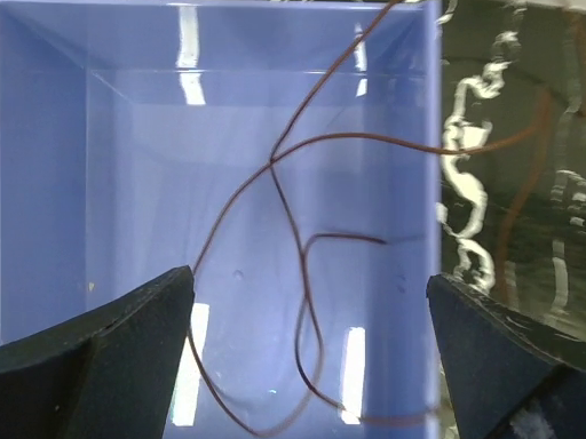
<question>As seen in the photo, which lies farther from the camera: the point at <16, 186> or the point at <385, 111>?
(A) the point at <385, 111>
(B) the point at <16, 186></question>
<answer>A</answer>
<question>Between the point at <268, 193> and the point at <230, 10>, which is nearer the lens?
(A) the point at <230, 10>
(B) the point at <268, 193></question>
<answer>A</answer>
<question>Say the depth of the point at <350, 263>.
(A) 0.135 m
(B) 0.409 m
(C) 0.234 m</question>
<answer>C</answer>
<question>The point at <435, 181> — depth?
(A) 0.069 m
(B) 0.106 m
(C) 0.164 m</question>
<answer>C</answer>
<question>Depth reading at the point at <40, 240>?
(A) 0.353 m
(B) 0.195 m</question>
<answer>B</answer>
